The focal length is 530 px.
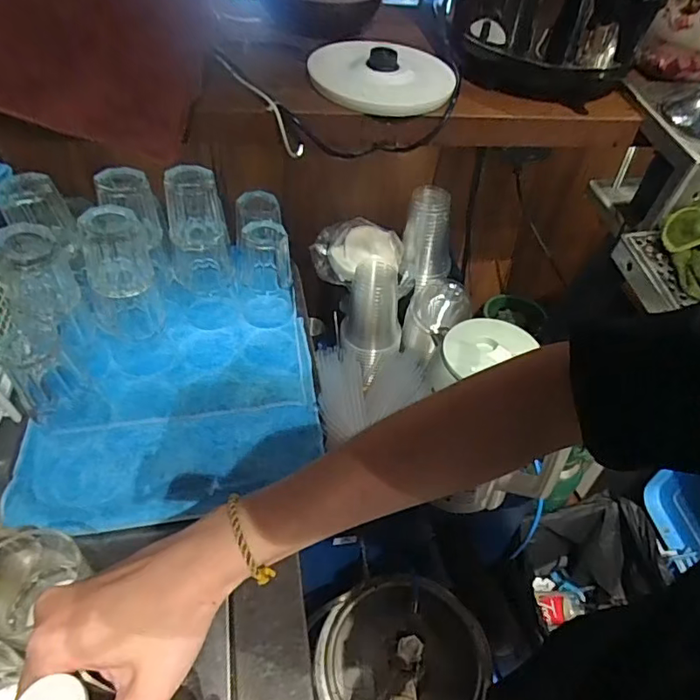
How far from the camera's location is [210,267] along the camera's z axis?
0.777 m

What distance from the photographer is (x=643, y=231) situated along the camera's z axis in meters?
0.601

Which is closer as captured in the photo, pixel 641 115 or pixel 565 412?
pixel 565 412

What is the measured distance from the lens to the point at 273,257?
31.48 inches

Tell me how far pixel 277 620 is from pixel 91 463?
0.944 feet

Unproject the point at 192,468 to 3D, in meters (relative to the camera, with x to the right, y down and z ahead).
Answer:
(-0.186, 0.141, 0.638)

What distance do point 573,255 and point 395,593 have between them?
689 mm

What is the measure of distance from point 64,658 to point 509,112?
621 mm

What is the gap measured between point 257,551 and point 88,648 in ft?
0.287

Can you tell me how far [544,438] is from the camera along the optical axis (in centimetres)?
30.2

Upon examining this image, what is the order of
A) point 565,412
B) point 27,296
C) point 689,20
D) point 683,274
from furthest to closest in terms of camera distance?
point 689,20
point 27,296
point 683,274
point 565,412

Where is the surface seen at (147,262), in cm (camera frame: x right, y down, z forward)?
(-24.5, -10.6, 66.5)

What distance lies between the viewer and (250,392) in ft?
2.351

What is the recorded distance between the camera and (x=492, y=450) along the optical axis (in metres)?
0.304

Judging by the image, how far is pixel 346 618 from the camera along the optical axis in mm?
774

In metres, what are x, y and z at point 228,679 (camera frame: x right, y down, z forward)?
(-0.113, 0.306, 0.491)

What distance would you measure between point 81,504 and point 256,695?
0.279 m

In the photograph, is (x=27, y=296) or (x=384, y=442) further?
(x=27, y=296)

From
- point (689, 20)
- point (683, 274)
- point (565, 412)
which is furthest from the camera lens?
point (689, 20)

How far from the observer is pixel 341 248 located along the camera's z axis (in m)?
0.871

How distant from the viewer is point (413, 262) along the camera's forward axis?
34.18 inches

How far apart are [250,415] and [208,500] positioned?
5.12 inches

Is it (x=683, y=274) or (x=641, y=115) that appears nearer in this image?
(x=683, y=274)
